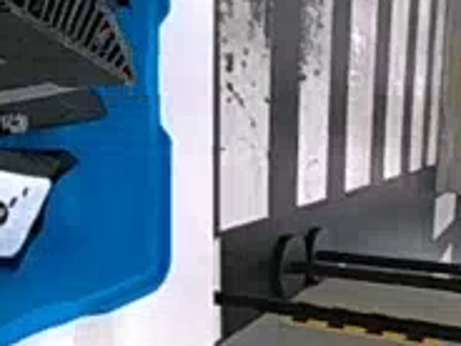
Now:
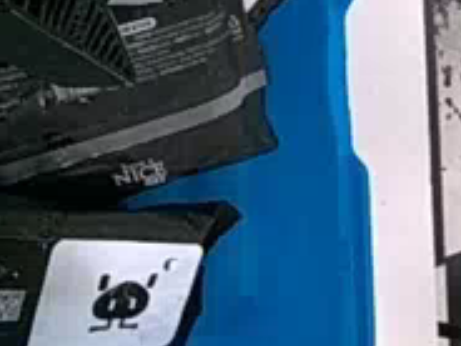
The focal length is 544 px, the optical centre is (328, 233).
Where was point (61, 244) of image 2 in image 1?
out of view
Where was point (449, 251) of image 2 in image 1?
[224, 226]
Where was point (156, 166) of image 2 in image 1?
[21, 119]
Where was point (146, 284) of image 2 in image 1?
[8, 204]
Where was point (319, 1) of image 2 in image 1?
[143, 15]
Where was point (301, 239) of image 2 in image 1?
[120, 185]
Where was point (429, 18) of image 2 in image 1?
[216, 5]
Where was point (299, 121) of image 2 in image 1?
[122, 99]
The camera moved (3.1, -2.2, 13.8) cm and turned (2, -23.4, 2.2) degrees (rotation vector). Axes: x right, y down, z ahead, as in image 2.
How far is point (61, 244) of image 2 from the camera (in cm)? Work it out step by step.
In image 1: out of view, so can't triangulate
Depth ~ 19.6 cm
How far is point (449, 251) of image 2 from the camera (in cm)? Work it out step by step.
In image 1: (224, 226)
Lens distortion: small
With the camera's turn undone = (224, 226) rotated by (-2, 23.4, -2.2) degrees = (450, 245)
Disparity in y = 245 - 251 = -6 px, too small to triangulate
Depth ~ 196.1 cm
